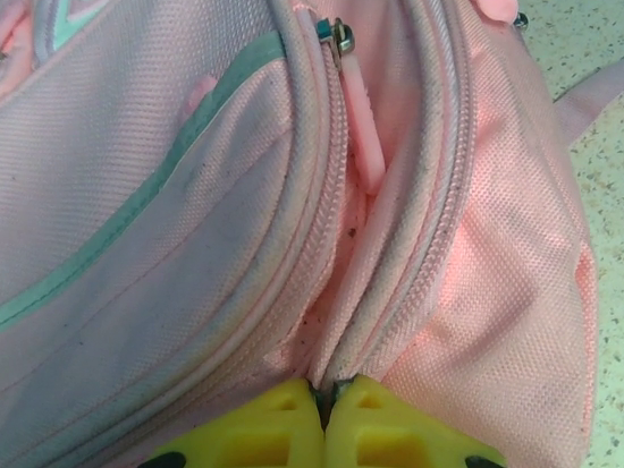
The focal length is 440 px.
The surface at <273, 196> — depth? 3.4 inches.
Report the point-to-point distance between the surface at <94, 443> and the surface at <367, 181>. 3.3 inches.
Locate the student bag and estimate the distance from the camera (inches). <499, 291>, 3.4 inches
